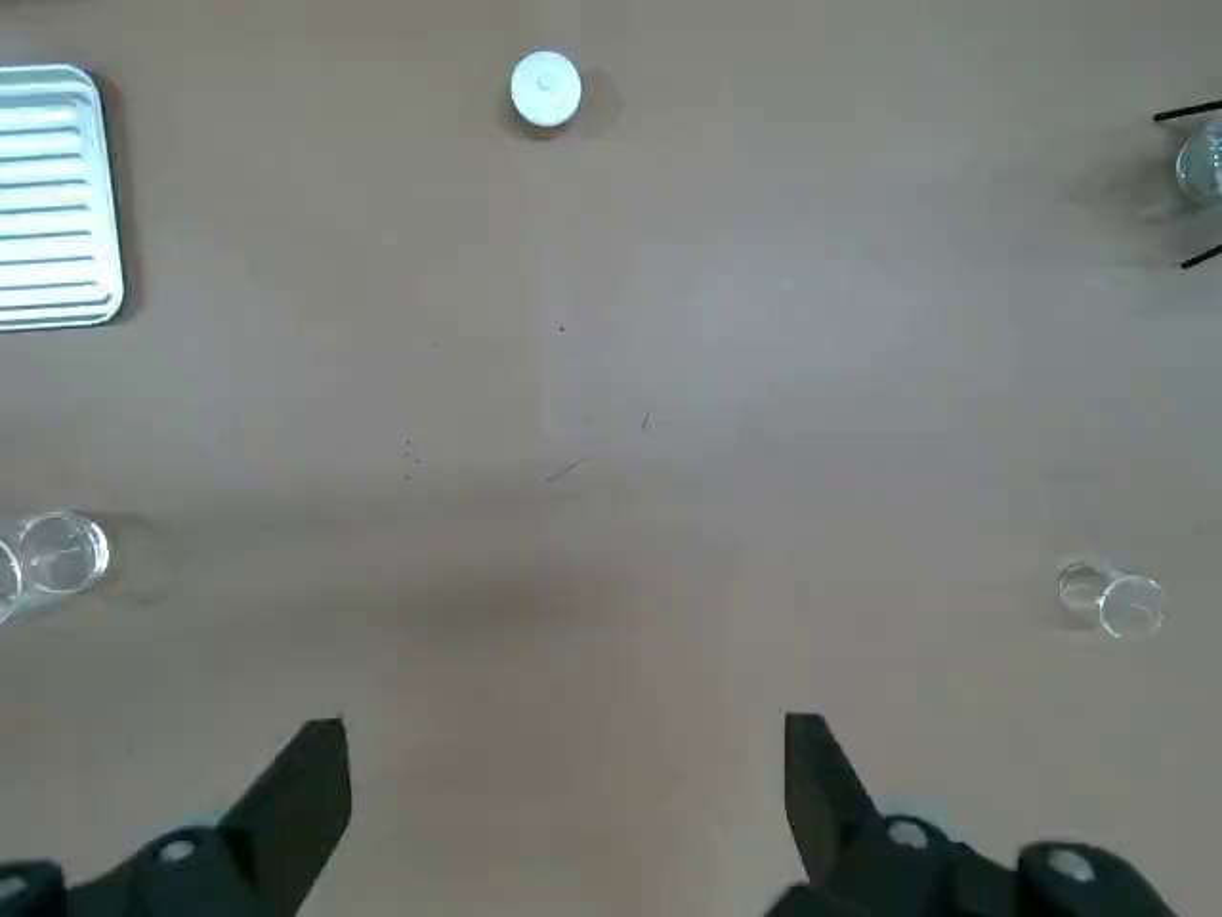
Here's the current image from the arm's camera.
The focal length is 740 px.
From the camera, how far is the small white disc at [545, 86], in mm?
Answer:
539
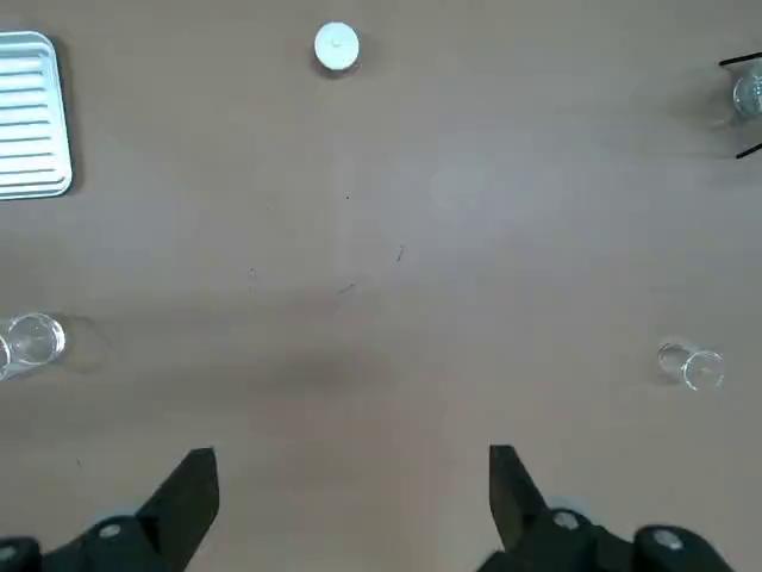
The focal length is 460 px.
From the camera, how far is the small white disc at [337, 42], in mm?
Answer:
533
